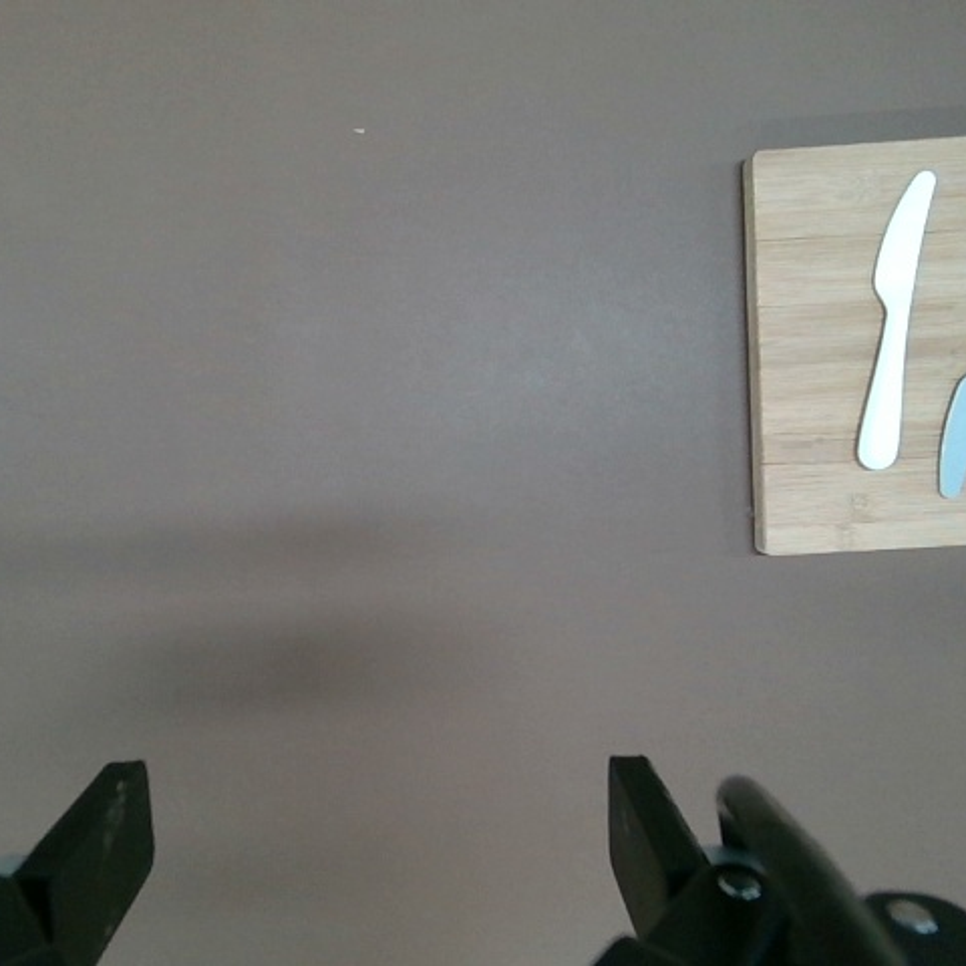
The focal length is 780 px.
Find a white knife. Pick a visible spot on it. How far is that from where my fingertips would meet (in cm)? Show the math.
Where the fingertips would meet: pixel (378, 769), depth: about 16.4 cm
White knife: pixel (900, 246), depth: about 44.7 cm
Ahead = object depth - fingertip depth = 44.7 - 16.4 = 28.3 cm
Right of the fingertips: about 28.4 cm
Down from the fingertips: about -19.9 cm
Distance = sqrt(ahead^2 + right^2 + down^2) = sqrt(28.3^2 + 28.4^2 + (-19.9)^2) = 44.8 cm
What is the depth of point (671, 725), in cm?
48.7
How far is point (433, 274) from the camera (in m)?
0.468
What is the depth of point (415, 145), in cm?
46.3
